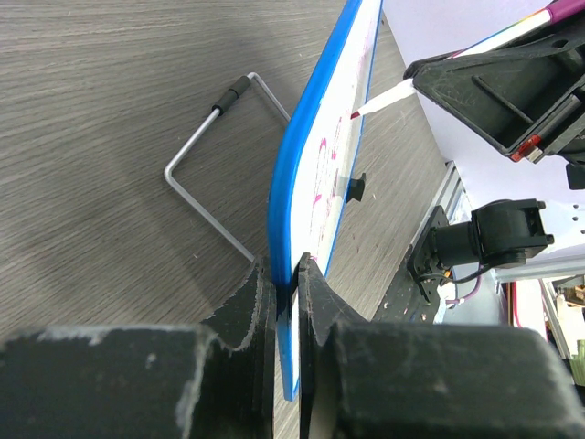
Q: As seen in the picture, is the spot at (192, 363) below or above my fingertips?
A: below
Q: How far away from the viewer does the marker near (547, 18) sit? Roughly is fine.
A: approximately 8 inches
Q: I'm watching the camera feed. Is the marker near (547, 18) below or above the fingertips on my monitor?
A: above
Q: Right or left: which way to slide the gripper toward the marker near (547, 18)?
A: right
